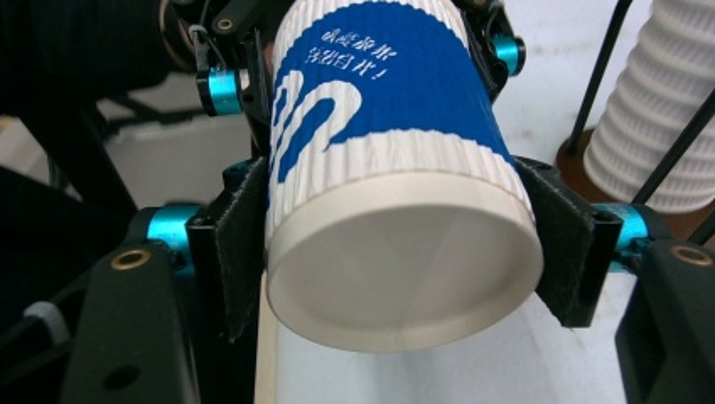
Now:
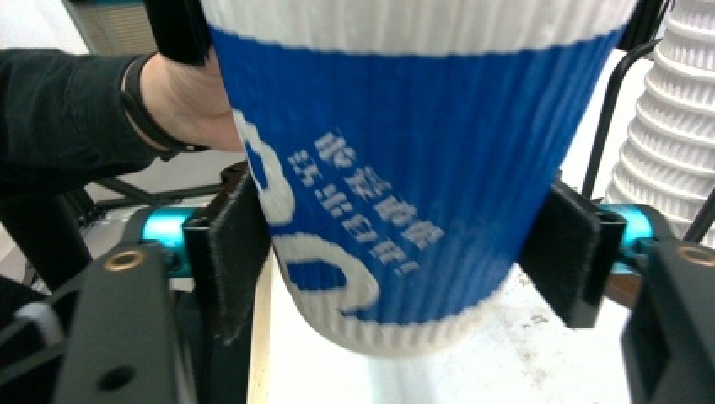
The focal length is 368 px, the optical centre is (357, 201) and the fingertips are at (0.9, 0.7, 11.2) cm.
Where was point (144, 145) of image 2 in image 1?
[166, 57]
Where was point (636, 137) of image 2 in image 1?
[635, 64]
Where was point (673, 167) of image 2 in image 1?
[663, 95]
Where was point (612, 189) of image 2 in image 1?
[607, 116]
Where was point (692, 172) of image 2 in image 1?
[677, 101]
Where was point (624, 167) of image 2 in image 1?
[619, 95]
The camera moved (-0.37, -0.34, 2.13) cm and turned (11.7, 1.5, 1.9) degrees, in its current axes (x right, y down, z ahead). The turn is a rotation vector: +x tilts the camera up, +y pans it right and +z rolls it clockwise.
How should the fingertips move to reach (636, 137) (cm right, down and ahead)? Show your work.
In image 1: (635, 64)
Lens distortion: small
Corrected for the turn = (635, 64) rotated by (-11.7, -1.5, -1.9) degrees = (603, 138)
Shift in x = 603 - 636 = -33 px
Pixels from centre = 603 - 357 = 246 px
Depth = (focal length * move right - pixels from centre * move ahead) / shift = (368 * (-0.37) - 246 * 2.13) / (-33) = (-136.16 - 523.98) / (-33) = -660.14 / (-33) = 20.0 cm
Right of the camera ≈ 15.4 cm
Down from the camera ≈ -3.5 cm
Offset = (right, down, depth) - fingertips = (15.4, -3.5, 20.0) - (0.9, 0.7, 11.2) = (14.5, -4.2, 8.8) cm
Between the fingers? no
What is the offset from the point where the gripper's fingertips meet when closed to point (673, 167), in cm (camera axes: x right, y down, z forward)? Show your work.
In image 1: (663, 95)
Lens distortion: small
Corrected for the turn = (663, 95) rotated by (-11.7, -1.5, -1.9) degrees = (634, 165)
Shift in x = 634 - 673 = -39 px
Pixels from centre = 634 - 357 = 277 px
Depth = (focal length * move right - pixels from centre * move ahead) / shift = (368 * (-0.37) - 277 * 2.13) / (-39) = (-136.16 - 590.01) / (-39) = -726.17 / (-39) = 18.6 cm
Right of the camera ≈ 16.2 cm
Down from the camera ≈ -1.7 cm
Offset = (right, down, depth) - fingertips = (16.2, -1.7, 18.6) - (0.9, 0.7, 11.2) = (15.3, -2.4, 7.4) cm
Between the fingers? no
